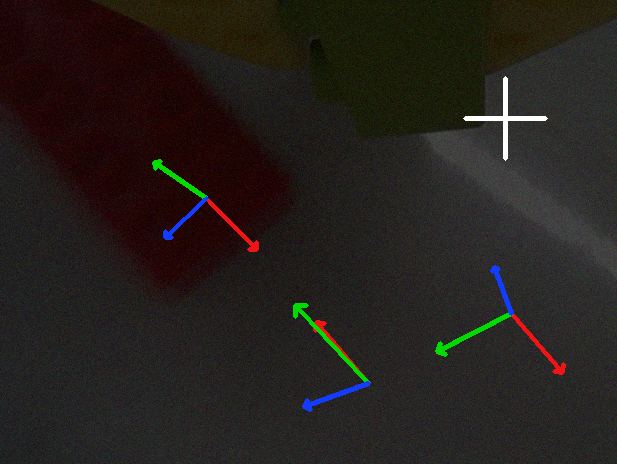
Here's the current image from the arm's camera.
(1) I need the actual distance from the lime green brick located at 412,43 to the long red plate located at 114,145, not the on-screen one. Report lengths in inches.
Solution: That's roughly 2.6 inches.
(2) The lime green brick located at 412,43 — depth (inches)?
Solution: 2.7 inches from the camera.
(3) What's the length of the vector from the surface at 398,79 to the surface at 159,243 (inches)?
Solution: I'd say 2.2 inches.
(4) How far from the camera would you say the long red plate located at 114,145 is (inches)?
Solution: I'd estimate 4.5 inches.
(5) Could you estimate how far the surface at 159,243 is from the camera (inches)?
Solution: Close to 4.4 inches.
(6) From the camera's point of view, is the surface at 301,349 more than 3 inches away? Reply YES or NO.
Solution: YES.
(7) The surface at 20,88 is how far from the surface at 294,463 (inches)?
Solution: Just about 3.4 inches.
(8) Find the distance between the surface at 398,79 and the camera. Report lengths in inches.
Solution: The depth is 3.0 inches.
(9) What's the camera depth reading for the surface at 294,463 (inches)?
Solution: That's 4.8 inches.
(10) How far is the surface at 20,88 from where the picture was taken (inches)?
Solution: Roughly 4.6 inches from the viewpoint.
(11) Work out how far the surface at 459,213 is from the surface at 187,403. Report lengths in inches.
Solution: Roughly 2.7 inches.
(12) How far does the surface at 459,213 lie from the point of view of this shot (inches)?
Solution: Estimated at 5.2 inches.
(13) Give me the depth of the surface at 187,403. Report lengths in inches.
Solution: The surface at 187,403 sits about 4.9 inches away.
